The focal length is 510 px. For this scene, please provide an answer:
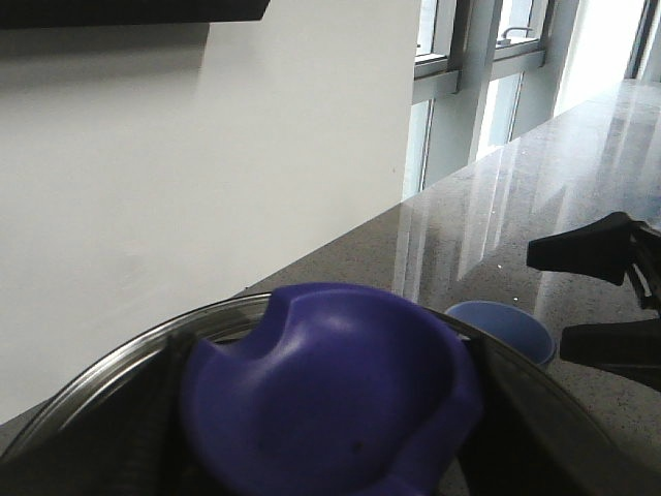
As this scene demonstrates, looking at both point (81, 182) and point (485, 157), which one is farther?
point (485, 157)

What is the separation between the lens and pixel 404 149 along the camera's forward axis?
2.724ft

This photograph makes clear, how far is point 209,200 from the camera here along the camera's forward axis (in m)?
0.529

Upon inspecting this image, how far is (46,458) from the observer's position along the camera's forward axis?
76 mm

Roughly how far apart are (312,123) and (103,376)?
1.604 ft

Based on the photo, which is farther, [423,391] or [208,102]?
[208,102]

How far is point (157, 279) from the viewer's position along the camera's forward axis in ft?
1.656

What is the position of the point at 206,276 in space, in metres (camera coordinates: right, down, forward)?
(-0.137, 0.054, 0.558)

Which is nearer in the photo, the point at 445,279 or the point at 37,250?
the point at 37,250

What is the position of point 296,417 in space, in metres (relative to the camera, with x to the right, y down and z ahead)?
(-0.007, 0.040, 0.107)

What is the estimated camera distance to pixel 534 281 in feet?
2.158

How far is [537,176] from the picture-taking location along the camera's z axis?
1.011 metres

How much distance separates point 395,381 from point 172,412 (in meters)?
0.048

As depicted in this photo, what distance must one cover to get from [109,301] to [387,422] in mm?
420

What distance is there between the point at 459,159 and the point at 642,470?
1764 millimetres

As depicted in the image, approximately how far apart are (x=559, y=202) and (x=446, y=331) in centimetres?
86.1

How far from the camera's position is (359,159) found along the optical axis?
2.410ft

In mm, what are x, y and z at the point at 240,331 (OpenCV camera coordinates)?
(-34, 39, 193)

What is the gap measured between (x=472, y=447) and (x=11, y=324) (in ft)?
1.352

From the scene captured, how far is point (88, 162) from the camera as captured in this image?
1.360 ft

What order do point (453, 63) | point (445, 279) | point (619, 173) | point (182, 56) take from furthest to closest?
1. point (453, 63)
2. point (619, 173)
3. point (445, 279)
4. point (182, 56)

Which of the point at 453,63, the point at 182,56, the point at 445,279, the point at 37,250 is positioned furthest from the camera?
the point at 453,63

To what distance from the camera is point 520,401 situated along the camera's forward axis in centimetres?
9.8
